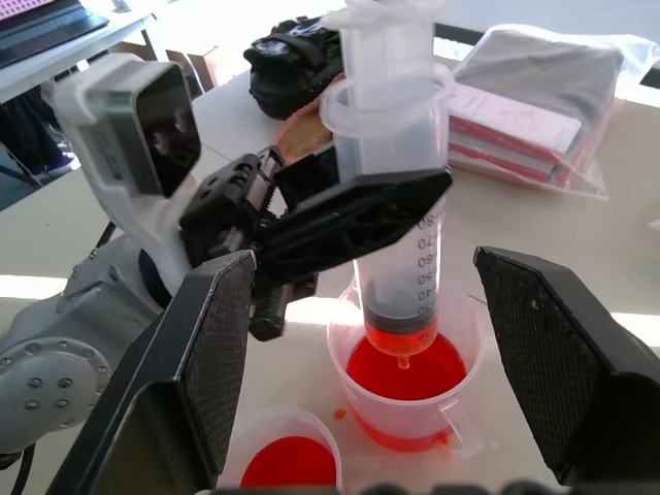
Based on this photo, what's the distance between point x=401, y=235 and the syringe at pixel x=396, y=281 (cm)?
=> roughly 3.6cm
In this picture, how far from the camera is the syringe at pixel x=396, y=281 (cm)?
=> The depth is 16.6cm.
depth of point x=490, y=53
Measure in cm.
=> About 54.4cm from the camera.
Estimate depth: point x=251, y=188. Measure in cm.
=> Approximately 16.0cm.
